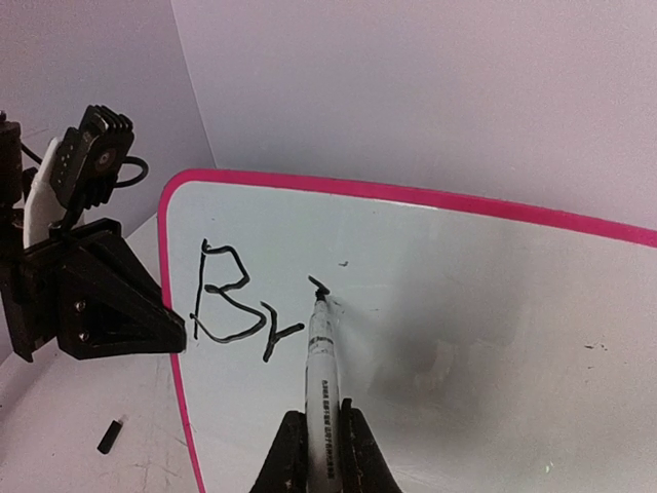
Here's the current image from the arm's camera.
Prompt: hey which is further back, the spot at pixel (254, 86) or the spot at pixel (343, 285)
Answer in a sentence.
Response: Comparing the spot at pixel (343, 285) and the spot at pixel (254, 86), the more distant object is the spot at pixel (254, 86).

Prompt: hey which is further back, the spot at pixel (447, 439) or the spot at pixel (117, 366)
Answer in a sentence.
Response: Comparing the spot at pixel (117, 366) and the spot at pixel (447, 439), the more distant object is the spot at pixel (117, 366).

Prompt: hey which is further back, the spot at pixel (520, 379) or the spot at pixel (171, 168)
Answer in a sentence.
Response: Comparing the spot at pixel (171, 168) and the spot at pixel (520, 379), the more distant object is the spot at pixel (171, 168).

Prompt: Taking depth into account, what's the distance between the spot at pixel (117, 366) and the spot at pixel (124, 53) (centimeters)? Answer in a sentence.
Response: The 3D distance between the spot at pixel (117, 366) and the spot at pixel (124, 53) comes to 54.1 cm.

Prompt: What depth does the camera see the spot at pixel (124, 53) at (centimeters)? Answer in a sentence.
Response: The distance from the camera to the spot at pixel (124, 53) is 52.2 cm.

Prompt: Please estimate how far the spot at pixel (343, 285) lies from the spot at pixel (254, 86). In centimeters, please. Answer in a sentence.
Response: The vector from the spot at pixel (343, 285) to the spot at pixel (254, 86) has a length of 58.9 cm.

